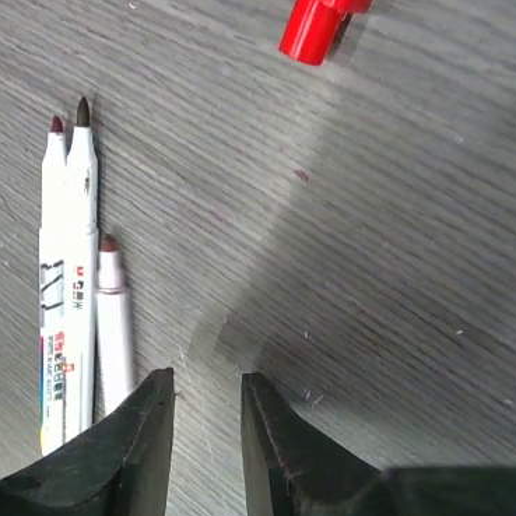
<question>Does the TCP fall short of the white pen @ (x=115, y=315) after 10 millimeters along its heading?</question>
<answer>Yes</answer>
<question>Verify: TCP axis passes within 46 millimeters of the white pen @ (x=115, y=315).</question>
<answer>Yes</answer>
